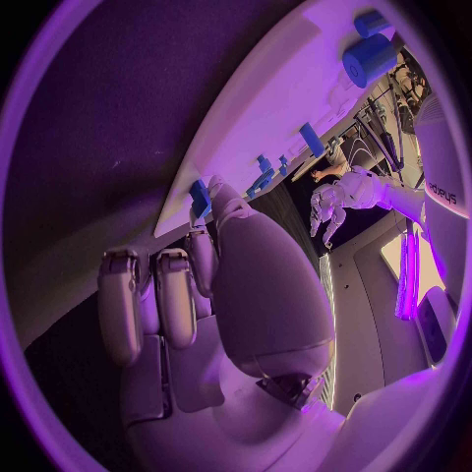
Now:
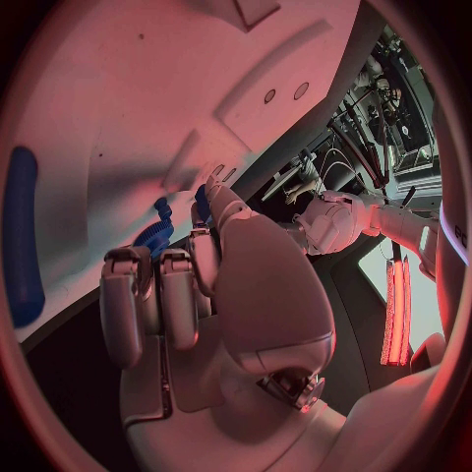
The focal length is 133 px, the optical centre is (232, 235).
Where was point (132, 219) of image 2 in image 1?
[272, 160]
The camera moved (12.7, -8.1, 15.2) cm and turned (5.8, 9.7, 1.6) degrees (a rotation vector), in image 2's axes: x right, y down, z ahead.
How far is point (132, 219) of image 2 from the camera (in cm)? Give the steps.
Match in image 1: (272, 160)
Lens distortion: too large to triangulate
Depth by eye ≈ 10.3 cm
